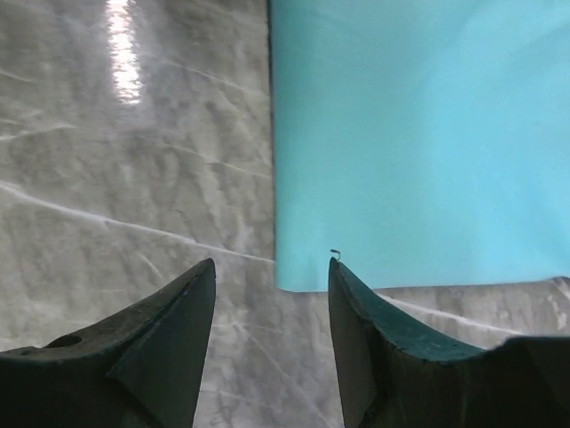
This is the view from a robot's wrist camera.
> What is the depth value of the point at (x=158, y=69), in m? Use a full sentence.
The depth of the point at (x=158, y=69) is 0.179 m.
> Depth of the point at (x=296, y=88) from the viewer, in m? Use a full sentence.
The camera is separated from the point at (x=296, y=88) by 0.184 m.
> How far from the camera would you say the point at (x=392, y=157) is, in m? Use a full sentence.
By my estimate, the point at (x=392, y=157) is 0.193 m from the camera.
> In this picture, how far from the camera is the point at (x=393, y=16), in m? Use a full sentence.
From the lens, the point at (x=393, y=16) is about 0.183 m away.
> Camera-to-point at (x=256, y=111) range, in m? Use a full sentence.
In this image, the depth of the point at (x=256, y=111) is roughly 0.185 m.
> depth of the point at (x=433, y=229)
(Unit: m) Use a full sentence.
The camera is separated from the point at (x=433, y=229) by 0.200 m.
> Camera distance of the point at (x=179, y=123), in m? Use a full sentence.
Measured from the camera, the point at (x=179, y=123) is 0.183 m away.
